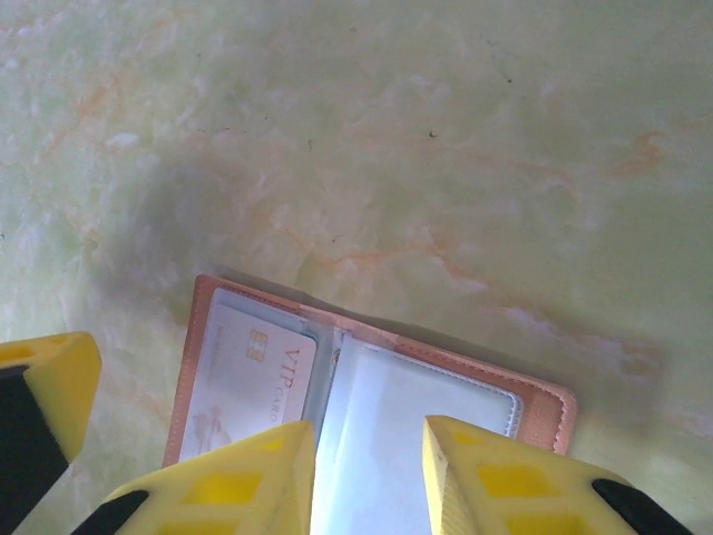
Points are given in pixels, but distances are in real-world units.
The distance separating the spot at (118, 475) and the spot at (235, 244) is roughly one hundred forty-four millimetres.
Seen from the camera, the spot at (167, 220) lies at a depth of two hundred twenty-one millimetres.
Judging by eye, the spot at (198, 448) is one hundred ninety-two millimetres from the camera.
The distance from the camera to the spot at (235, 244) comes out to one hundred ninety-seven millimetres.
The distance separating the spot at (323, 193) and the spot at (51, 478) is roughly one hundred twenty-nine millimetres.
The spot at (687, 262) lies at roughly one hundred sixteen millimetres from the camera.
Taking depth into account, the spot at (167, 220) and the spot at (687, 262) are two hundred sixteen millimetres apart.
